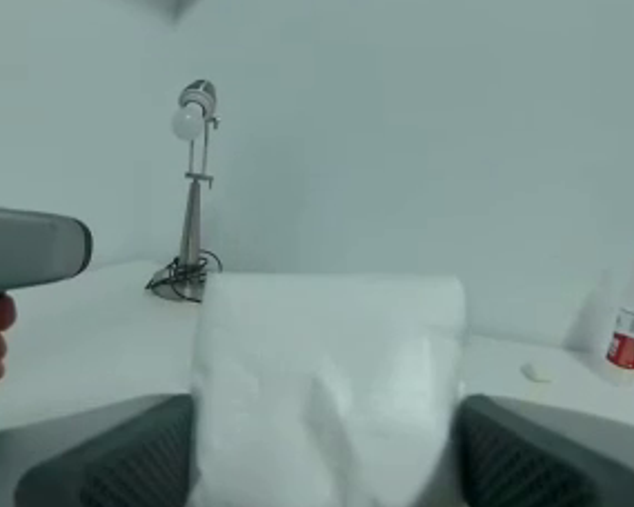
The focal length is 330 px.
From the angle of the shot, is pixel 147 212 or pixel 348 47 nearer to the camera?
pixel 348 47

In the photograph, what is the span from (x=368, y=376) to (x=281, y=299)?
3.4cm

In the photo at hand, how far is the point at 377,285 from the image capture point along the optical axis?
0.099 m

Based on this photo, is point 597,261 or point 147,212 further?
point 147,212

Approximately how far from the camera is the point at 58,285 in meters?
0.603

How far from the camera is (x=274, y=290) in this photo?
103 mm

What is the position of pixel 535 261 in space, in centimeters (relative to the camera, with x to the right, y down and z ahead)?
(41.0, 1.9, 56.7)

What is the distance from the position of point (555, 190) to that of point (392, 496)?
648mm

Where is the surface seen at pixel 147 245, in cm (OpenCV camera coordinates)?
(-48.9, -1.9, 91.1)

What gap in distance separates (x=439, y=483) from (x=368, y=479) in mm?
19

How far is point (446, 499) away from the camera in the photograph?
2.97 inches

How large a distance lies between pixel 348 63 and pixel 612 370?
0.762m

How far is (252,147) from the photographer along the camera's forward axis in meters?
0.750

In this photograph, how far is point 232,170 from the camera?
77.8cm

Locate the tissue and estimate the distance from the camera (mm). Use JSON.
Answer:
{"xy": [330, 403], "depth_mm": 83}

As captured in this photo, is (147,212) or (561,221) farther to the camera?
(147,212)

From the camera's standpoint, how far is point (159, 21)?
76.1 centimetres

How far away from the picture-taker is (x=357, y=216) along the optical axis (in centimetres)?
68.1
